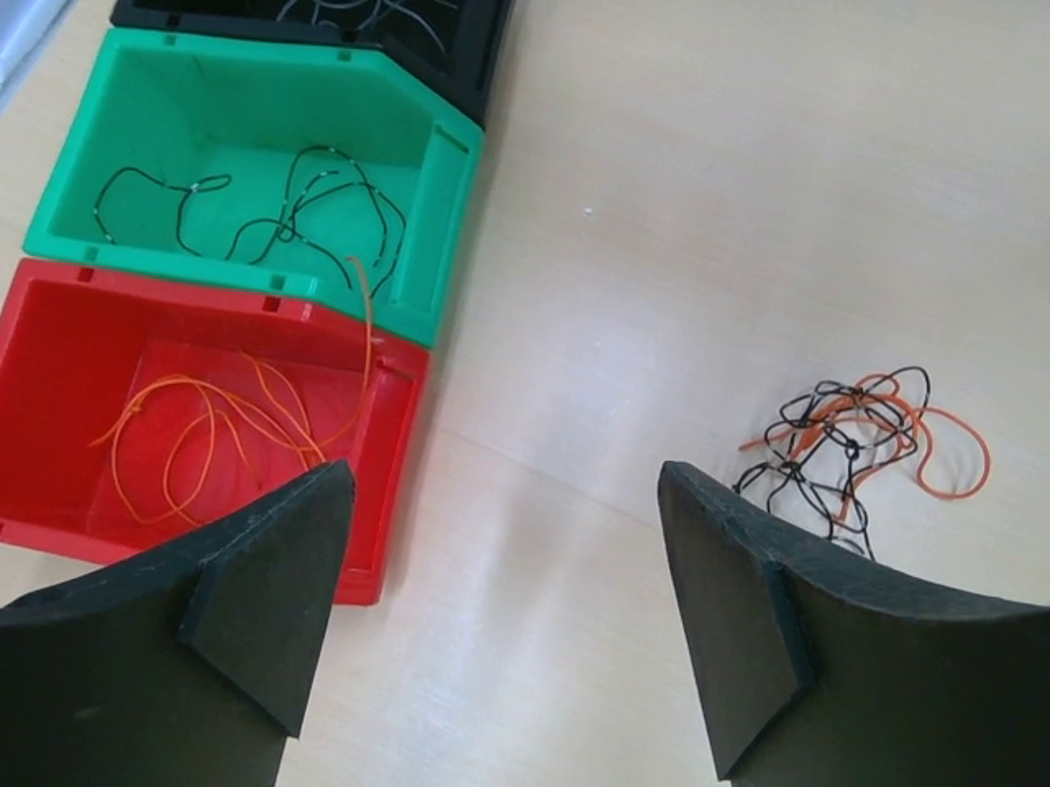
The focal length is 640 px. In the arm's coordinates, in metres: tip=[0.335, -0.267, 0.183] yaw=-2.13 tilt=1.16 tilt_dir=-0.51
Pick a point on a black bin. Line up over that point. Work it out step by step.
Black bin: at (447, 41)
Spot straight below the gripper: (559, 528)
Offset right in the image ≈ -0.049 m
Offset up in the image ≈ 0.249 m
Image right, in the arm's axes = (cos(yaw), sin(yaw)) = (cos(-2.13), sin(-2.13)) = (-0.531, -0.848)
Image up, in the arm's axes = (-sin(yaw), cos(yaw)) = (0.848, -0.531)
Move = offset right × image right + offset up × image up = -0.049 × (-0.531, -0.848) + 0.249 × (0.848, -0.531) = (0.237, -0.091) m
New position = tip + move = (0.335, -0.267) + (0.237, -0.091) = (0.572, -0.358) m
Length of the move = √(0.237² + (-0.091)²) = 0.254 m
Lined up before moving (within 0.02 m)? 0.254 ≥ 0.02, so no
